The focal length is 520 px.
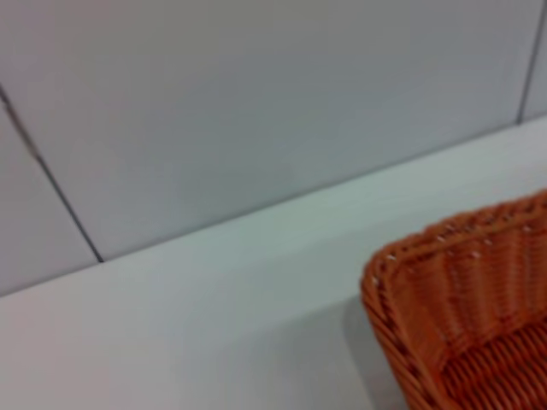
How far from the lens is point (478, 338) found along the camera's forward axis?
0.353m

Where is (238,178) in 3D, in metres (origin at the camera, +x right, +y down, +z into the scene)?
(-0.025, -0.024, 0.437)

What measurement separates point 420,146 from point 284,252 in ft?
0.544

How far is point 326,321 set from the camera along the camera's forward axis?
0.382m

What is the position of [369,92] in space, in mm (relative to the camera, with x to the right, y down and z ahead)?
(82, -92, 420)

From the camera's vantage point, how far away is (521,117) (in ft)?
1.628

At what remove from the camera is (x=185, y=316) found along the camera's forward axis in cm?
40.5

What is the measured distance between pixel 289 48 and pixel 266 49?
1.7 centimetres

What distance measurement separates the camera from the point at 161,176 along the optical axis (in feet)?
1.340

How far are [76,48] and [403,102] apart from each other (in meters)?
0.260

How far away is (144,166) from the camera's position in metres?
0.398

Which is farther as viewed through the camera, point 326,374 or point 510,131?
point 510,131

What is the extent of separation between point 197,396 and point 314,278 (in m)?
0.125

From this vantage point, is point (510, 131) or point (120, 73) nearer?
point (120, 73)

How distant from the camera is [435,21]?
394mm

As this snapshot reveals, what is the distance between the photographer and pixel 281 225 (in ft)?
1.498

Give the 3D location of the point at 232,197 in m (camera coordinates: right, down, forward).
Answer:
(-0.030, -0.008, 0.449)

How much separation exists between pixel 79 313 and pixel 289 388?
18.5 cm

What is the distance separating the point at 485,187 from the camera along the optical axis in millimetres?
448

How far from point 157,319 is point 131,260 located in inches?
2.75
